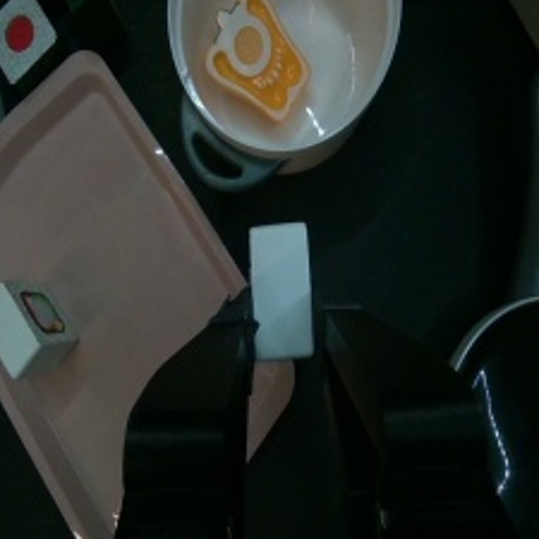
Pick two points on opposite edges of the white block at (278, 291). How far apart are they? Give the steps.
Real size ~ 1.9 cm
Opposite edges: (253, 292), (310, 290)
Size in pixels = sqrt((310 - 253)**2 + (292 - 290)**2) = 57 px
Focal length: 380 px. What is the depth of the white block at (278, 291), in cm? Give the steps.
Distance = focal length * real size / size in pixels = 380 * 1.9 / 57 = 12.7 cm
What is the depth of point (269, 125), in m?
0.23
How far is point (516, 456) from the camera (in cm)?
20.7
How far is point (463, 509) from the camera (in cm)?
6.8
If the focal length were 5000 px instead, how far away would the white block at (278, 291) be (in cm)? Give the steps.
Distance = focal length * real size / size in pixels = 5000 * 1.9 / 57 = 166.7 cm
